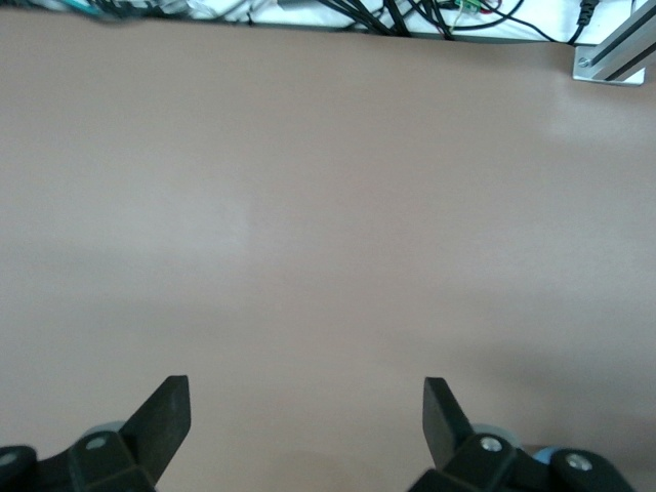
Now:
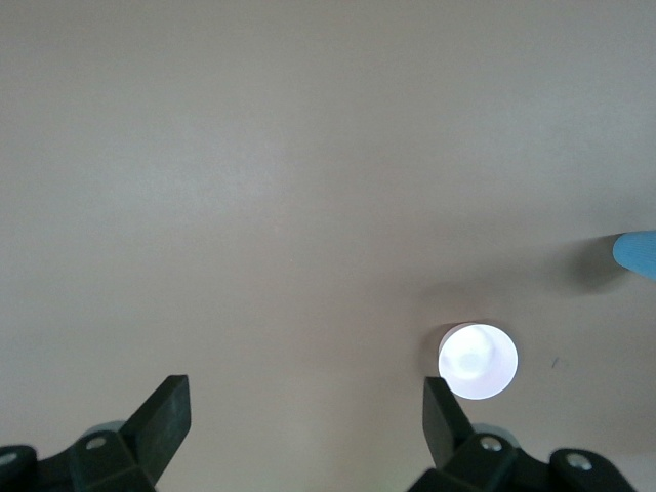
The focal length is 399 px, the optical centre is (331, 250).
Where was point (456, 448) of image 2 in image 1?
on the gripper
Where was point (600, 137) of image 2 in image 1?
[532, 319]
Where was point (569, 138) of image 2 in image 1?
[494, 312]
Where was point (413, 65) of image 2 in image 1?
[324, 188]
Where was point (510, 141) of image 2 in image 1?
[422, 300]
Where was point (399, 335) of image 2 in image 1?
out of view
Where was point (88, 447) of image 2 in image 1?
on the gripper
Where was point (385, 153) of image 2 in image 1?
[273, 280]
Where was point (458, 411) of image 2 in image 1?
on the gripper
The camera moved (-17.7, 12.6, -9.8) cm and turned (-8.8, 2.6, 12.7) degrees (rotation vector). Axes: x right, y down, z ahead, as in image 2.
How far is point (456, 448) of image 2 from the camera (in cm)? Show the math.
In image 1: it moves with the camera, so can't triangulate
Depth ≈ 11.3 cm
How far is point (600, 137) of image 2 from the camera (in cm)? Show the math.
In image 1: (532, 319)
Lens distortion: small
Without the rotation = (532, 319) rotated by (8.8, -2.6, -12.7) degrees = (512, 214)
Parallax in x = 512 - 600 = -88 px
Pixels from centre = 512 - 331 = 181 px
Depth = (focal length · move right - pixels from centre · move ahead) / parallax = (399 · (-17.7) - 181 · (-9.8)) / (-88) = (-7062.3 - (-1773.8)) / (-88) = -5288.5 / (-88) = 60.1 cm
